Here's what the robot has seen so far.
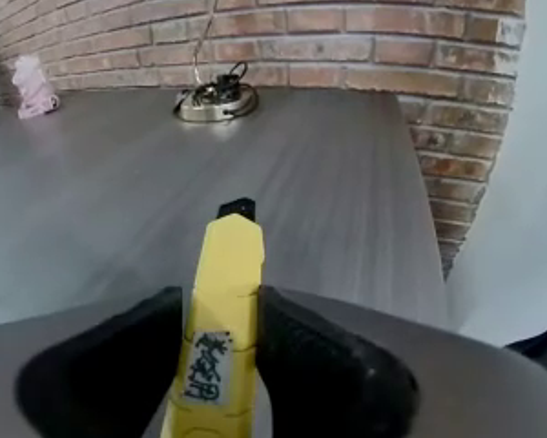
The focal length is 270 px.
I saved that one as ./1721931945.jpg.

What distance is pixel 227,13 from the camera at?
48.7 cm
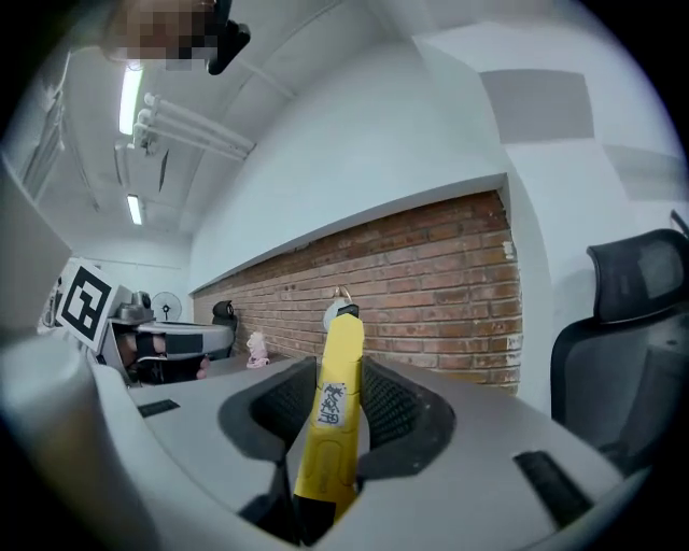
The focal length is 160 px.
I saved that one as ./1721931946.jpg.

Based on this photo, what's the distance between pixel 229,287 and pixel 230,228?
66.1 cm
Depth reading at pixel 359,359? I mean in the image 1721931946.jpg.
10.6 cm
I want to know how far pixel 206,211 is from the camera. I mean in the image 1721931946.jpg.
249.1 cm
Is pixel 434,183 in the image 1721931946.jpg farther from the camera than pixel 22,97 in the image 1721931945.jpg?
nope
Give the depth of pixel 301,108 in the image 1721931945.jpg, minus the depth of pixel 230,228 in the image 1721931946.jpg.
-93.3 cm
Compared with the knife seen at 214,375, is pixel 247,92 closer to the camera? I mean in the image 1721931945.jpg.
nope
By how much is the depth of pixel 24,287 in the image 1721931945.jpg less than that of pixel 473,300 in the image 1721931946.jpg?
28.6 cm
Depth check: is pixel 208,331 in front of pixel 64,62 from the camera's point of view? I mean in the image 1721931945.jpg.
yep
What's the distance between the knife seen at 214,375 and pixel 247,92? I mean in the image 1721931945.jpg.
46.5 cm
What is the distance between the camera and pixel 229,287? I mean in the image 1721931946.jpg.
161.8 cm
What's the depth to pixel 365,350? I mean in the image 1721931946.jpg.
67.1 cm
